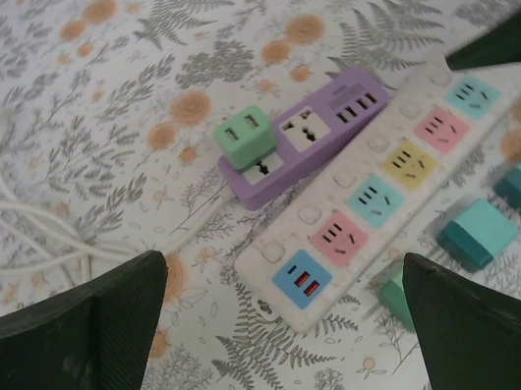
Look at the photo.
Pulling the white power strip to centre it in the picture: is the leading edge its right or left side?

left

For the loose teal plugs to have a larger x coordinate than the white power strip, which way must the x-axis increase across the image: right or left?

right

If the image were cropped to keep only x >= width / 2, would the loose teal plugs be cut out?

no

